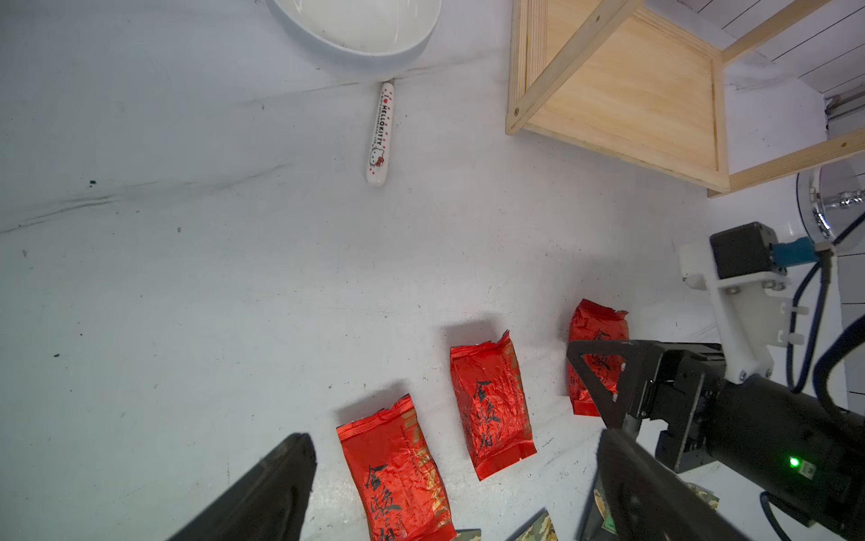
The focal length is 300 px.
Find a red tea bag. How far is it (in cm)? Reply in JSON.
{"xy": [392, 465], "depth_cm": 21.2}
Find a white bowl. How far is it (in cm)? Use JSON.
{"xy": [367, 38], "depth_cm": 25.3}
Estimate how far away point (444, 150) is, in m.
0.271
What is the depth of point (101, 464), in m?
0.176
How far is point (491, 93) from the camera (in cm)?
29.5
